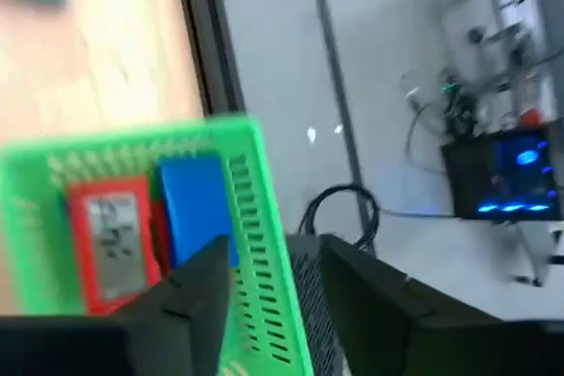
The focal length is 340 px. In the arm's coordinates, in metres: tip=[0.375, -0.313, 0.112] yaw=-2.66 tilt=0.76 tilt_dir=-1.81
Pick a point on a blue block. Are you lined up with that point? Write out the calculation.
Blue block: at (192, 175)
Where the gripper would land if it went straight down: (164, 248)
Error right in the image ≈ 0.000 m
Error up in the image ≈ 0.036 m
Image right, in the arm's axes = (cos(yaw), sin(yaw)) = (cos(-2.66), sin(-2.66)) = (-0.886, -0.463)
Image up, in the arm's axes = (-sin(yaw), cos(yaw)) = (0.463, -0.886)
Move = error right · image right + error up · image up = 0.000 · (-0.886, -0.463) + 0.036 · (0.463, -0.886) = (0.017, -0.032) m
New position = tip + move = (0.375, -0.313) + (0.017, -0.032) = (0.392, -0.345) m
Length of the move = √(0.017² + (-0.032)²) = 0.036 m
Lined up (within 0.02 m)? 0.036 ≥ 0.02, so no
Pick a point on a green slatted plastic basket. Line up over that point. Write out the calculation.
Green slatted plastic basket: at (34, 167)
Where the gripper would land if it went straight down: (164, 248)
Error right in the image ≈ -0.069 m
Error up in the image ≈ 0.029 m
Image right, in the arm's axes = (cos(yaw), sin(yaw)) = (cos(-2.66), sin(-2.66)) = (-0.886, -0.463)
Image up, in the arm's axes = (-sin(yaw), cos(yaw)) = (0.463, -0.886)
Move = error right · image right + error up · image up = -0.069 · (-0.886, -0.463) + 0.029 · (0.463, -0.886) = (0.075, 0.006) m
New position = tip + move = (0.375, -0.313) + (0.075, 0.006) = (0.450, -0.307) m
Length of the move = √(0.075² + 0.006²) = 0.075 m
Lined up already (within 0.02 m)? 0.075 ≥ 0.02, so no
